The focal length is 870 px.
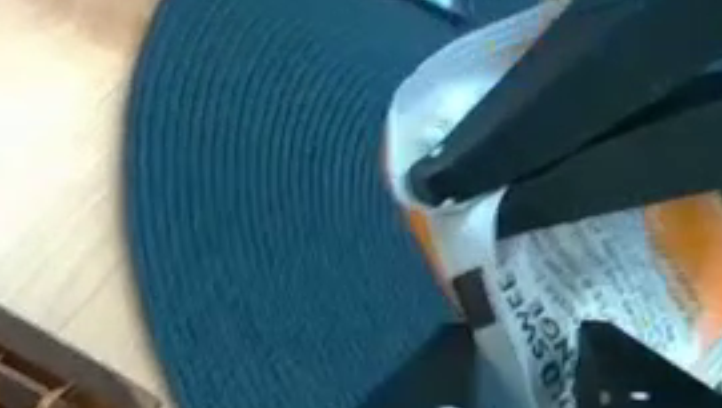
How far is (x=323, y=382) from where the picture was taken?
0.321 meters

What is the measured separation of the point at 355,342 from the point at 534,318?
0.237 meters

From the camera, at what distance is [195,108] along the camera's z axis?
33.1cm

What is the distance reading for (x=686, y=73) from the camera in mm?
99

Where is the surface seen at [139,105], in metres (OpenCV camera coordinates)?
(-0.079, -0.035, 0.314)

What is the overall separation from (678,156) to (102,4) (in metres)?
0.269

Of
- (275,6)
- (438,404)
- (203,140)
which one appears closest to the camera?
(438,404)

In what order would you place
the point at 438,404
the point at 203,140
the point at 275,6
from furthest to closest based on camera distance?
1. the point at 275,6
2. the point at 203,140
3. the point at 438,404

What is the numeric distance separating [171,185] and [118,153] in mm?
21

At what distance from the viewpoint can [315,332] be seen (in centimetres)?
32.7

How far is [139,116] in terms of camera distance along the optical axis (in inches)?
12.29

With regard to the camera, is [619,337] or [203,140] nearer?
[619,337]

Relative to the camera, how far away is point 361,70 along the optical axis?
1.331ft

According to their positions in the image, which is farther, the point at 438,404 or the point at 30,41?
the point at 30,41

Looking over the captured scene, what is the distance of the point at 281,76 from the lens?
0.370m

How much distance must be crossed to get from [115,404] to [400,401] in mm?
139

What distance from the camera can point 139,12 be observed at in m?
0.334

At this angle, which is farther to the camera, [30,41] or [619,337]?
[30,41]

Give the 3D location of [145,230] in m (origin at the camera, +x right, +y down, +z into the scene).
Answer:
(-0.072, 0.009, 0.296)

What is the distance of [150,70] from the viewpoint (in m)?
0.323

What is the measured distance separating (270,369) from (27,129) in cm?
11.5

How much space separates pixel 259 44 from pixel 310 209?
0.250 ft

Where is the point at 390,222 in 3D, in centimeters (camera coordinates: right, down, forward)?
(1.3, 0.8, 37.5)
